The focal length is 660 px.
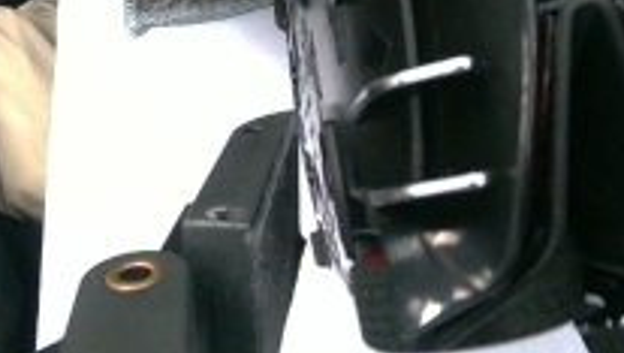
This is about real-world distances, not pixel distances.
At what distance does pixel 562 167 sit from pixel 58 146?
16.8 centimetres

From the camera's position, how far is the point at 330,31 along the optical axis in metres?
0.078

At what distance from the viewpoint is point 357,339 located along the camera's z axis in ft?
0.554

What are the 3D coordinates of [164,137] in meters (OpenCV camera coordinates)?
(-0.043, -0.012, 0.196)

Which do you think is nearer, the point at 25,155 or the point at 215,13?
the point at 215,13

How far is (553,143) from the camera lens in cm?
6.2

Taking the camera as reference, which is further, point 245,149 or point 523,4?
point 245,149

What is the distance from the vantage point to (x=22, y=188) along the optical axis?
0.316 meters

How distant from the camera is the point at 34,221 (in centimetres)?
31.9

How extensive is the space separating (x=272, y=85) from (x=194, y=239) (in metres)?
0.125

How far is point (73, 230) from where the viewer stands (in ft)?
0.619

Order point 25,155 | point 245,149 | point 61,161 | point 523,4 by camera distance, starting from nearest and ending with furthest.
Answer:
point 523,4 < point 245,149 < point 61,161 < point 25,155

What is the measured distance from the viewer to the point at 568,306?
0.220 ft

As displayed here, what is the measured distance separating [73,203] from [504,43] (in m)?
0.157

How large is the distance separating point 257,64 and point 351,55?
0.131 meters

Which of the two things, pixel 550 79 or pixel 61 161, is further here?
pixel 61 161

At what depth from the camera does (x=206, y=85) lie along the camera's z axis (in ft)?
0.660

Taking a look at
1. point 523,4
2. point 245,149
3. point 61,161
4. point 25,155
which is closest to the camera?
point 523,4

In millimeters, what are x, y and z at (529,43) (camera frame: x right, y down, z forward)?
(20, -12, 60)

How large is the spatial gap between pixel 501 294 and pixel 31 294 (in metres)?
0.263

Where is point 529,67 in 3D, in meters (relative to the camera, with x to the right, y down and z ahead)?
(0.021, -0.010, 0.060)

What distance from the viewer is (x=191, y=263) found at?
0.078m
